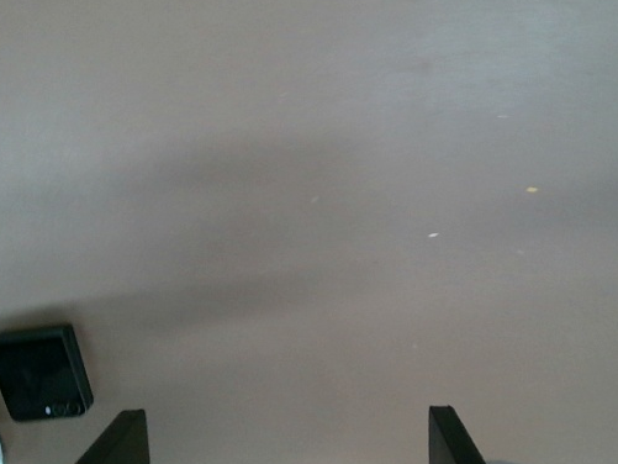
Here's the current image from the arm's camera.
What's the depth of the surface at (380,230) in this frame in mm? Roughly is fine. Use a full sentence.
The depth of the surface at (380,230) is 383 millimetres.
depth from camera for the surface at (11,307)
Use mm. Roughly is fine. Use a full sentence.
In camera coordinates, the surface at (11,307) has a depth of 419 millimetres.
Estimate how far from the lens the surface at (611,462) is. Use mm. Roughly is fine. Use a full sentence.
The surface at (611,462) appears at a camera distance of 427 millimetres.
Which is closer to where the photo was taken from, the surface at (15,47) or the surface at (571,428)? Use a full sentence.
Looking at the surface at (15,47) and the surface at (571,428), what sits nearer the lens is the surface at (15,47).
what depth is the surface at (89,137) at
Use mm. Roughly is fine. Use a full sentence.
From the lens, the surface at (89,137) is about 377 millimetres away.
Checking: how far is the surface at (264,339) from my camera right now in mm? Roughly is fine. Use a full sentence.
The estimated depth of the surface at (264,339) from the camera is 413 millimetres.
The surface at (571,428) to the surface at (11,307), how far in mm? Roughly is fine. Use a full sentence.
The estimated distance from the surface at (11,307) to the surface at (571,428) is 511 millimetres.
